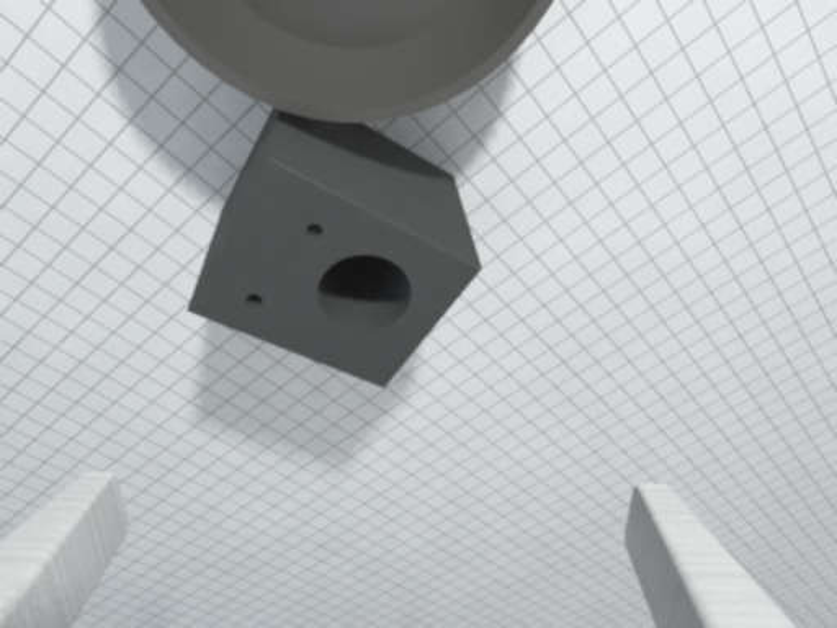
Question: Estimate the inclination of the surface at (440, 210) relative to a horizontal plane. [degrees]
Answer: 90

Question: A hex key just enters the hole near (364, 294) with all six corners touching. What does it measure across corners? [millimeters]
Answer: 30

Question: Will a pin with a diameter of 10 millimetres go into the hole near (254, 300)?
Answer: No

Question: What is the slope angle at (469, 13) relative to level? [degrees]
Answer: 69

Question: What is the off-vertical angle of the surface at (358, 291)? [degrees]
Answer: 0

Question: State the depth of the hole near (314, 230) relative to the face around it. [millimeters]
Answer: 4

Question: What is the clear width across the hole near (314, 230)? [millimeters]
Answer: 5

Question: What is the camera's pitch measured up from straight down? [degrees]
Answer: 38

